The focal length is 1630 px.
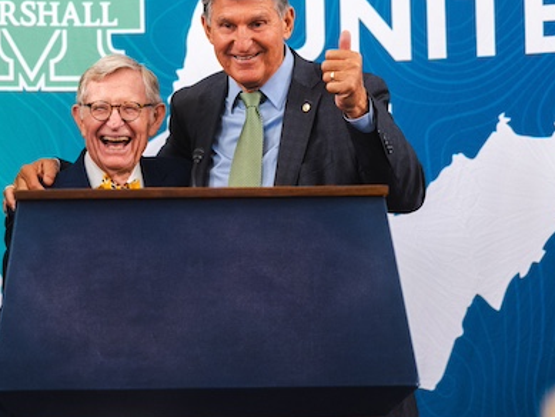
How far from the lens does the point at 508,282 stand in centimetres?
505

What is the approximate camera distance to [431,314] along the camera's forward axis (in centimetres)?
509

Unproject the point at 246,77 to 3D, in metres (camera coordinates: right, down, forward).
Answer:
(-0.08, -0.32, 3.96)

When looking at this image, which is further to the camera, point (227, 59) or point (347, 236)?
point (227, 59)

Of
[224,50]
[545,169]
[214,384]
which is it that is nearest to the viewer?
[214,384]

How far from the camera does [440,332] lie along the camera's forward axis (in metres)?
5.08

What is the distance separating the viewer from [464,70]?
16.8 feet

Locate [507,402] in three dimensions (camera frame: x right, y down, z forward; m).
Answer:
(0.70, 0.59, 5.08)

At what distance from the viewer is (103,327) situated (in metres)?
2.68

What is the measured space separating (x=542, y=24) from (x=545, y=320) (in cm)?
90

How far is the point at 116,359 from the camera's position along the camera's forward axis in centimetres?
265

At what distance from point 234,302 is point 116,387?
0.25 meters

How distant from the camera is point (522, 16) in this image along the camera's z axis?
199 inches

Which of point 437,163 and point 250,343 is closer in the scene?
point 250,343

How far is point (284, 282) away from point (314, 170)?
113 centimetres

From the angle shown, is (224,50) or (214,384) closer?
(214,384)

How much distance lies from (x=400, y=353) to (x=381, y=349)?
0.03 m

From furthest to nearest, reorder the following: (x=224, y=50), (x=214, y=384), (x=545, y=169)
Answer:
1. (x=545, y=169)
2. (x=224, y=50)
3. (x=214, y=384)

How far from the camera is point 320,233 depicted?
110 inches

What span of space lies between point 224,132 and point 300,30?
4.14 feet

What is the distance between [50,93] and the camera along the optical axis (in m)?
5.16

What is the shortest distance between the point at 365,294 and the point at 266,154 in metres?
1.21

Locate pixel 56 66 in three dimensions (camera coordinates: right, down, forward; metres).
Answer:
(-0.71, -0.45, 5.16)
